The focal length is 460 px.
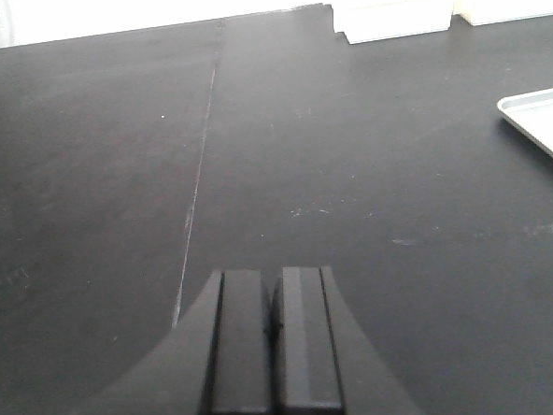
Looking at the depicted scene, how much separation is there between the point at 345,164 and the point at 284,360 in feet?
1.015

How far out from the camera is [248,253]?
1.033 ft

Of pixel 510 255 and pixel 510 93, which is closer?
pixel 510 255

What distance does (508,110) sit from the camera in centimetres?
40.9

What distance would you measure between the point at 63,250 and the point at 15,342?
0.077 m

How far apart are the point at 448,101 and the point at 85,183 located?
344mm

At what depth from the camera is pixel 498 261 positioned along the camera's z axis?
28.6 centimetres

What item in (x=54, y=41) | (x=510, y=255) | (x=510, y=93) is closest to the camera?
(x=510, y=255)

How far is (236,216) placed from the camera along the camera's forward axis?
346 millimetres

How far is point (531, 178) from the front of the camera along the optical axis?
34.0cm

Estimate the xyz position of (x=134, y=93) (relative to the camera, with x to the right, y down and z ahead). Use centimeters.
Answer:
(-17.0, -13.6, 54.6)

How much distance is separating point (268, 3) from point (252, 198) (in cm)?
50.7

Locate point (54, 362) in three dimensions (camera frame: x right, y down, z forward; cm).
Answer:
(-12.5, 8.7, 26.6)

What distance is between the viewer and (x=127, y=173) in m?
0.410

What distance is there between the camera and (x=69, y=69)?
0.637 metres

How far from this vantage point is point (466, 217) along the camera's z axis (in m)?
0.318

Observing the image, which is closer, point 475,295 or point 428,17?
point 475,295

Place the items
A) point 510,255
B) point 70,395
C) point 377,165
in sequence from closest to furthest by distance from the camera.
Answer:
point 70,395, point 510,255, point 377,165

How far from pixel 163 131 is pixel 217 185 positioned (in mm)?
122

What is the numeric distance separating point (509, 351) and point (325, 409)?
0.672ft

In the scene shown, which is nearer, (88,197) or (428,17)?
(88,197)

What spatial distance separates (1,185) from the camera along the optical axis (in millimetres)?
417

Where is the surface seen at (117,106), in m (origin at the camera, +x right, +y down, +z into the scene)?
(-0.183, -0.116, 0.524)
